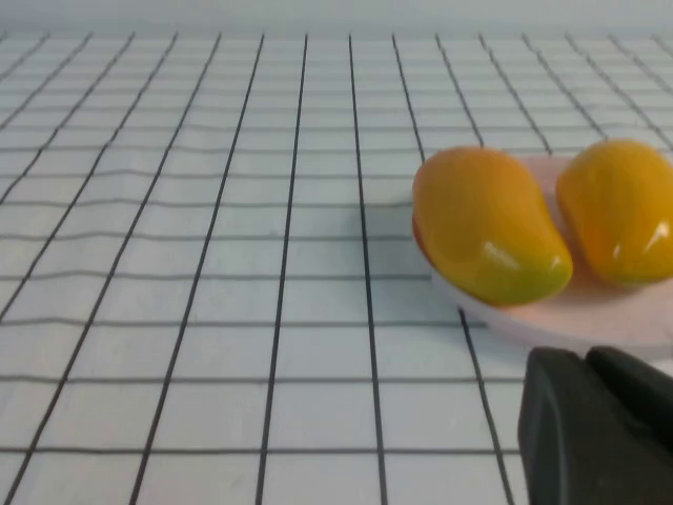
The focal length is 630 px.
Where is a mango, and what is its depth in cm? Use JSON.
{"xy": [487, 231], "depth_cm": 30.5}
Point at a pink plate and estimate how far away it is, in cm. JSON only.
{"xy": [592, 312], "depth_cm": 33.3}
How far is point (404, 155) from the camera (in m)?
0.490
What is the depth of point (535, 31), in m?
0.713
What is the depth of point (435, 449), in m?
0.269
